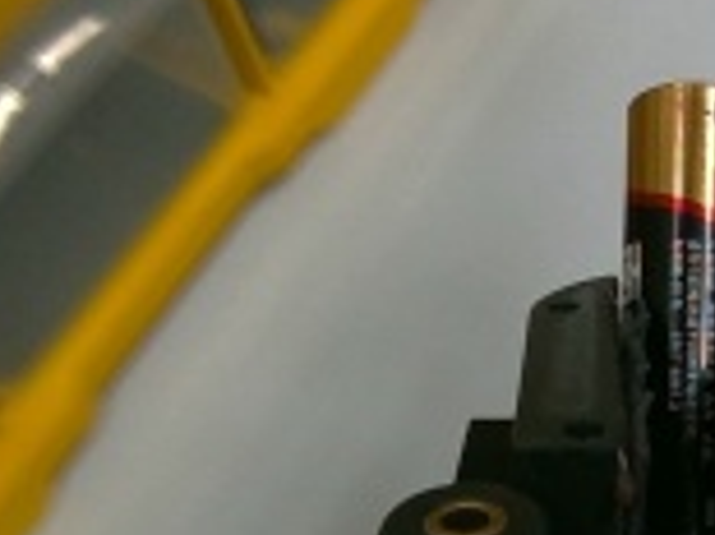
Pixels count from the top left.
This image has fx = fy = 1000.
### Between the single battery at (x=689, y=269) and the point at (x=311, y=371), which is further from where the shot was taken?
point at (x=311, y=371)

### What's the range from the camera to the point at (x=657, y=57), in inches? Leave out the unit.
13

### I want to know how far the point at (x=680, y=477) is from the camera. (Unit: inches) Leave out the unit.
3

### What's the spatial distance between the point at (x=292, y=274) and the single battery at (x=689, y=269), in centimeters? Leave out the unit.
23

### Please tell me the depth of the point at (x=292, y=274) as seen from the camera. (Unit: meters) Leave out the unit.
0.32

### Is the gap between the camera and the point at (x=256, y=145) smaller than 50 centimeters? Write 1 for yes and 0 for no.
1

